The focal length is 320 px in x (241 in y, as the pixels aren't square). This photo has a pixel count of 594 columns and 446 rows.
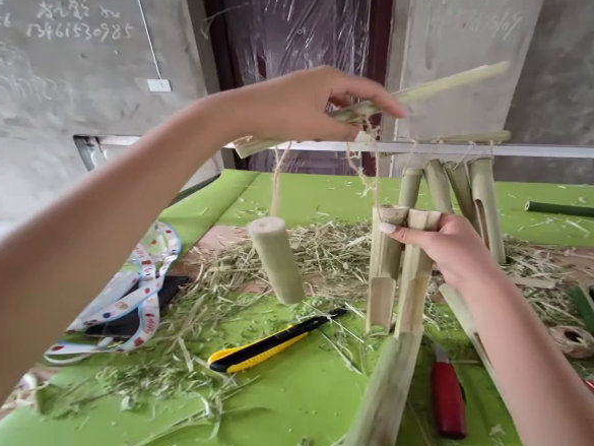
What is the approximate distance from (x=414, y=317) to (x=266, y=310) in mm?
226

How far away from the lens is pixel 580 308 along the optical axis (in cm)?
43.4

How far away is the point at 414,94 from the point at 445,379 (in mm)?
382

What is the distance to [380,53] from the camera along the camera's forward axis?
166.3cm

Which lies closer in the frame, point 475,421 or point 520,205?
point 475,421

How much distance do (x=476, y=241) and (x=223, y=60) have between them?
2.153m

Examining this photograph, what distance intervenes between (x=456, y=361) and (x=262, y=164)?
6.822 ft

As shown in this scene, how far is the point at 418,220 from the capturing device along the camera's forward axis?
12.20 inches

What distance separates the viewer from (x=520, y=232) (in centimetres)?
73.7

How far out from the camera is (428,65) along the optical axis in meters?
1.426

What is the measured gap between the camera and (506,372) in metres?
0.240

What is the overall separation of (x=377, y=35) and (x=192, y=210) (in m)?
1.577

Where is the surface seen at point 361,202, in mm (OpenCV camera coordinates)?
(210, -89, 1035)

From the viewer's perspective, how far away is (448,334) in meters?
0.413

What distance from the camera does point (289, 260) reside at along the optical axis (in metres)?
0.360

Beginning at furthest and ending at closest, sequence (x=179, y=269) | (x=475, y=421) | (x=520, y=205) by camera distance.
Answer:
(x=520, y=205), (x=179, y=269), (x=475, y=421)

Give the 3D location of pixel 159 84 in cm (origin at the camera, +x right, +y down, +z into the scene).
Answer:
(-74.4, -100.9, 191.1)

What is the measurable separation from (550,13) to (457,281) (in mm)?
2124

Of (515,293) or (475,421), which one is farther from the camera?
(475,421)

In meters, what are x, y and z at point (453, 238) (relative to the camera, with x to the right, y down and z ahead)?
(0.141, 0.019, 0.275)

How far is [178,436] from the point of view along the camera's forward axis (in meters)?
0.315

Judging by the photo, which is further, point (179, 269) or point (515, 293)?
point (179, 269)

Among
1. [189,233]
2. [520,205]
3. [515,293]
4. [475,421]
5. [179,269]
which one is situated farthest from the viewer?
[520,205]
